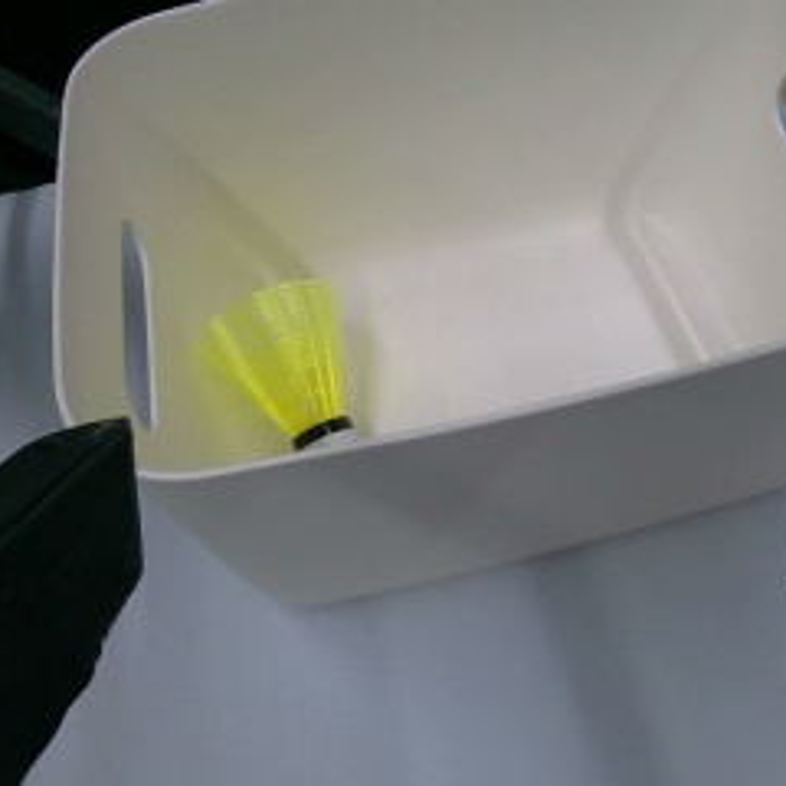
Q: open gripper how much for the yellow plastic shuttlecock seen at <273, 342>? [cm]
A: Looks like 4.9 cm.
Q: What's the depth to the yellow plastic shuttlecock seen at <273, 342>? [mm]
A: It's roughly 296 mm from the lens.
